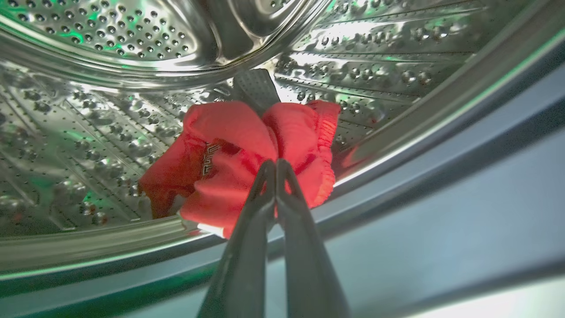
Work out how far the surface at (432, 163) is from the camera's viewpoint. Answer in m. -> 0.13 metres
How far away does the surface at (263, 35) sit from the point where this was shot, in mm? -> 363 millimetres
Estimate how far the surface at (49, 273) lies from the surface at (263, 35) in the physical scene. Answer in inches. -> 15 inches
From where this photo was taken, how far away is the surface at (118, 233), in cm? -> 14 centimetres
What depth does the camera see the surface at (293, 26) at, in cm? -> 36 centimetres
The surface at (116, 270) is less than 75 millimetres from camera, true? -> No
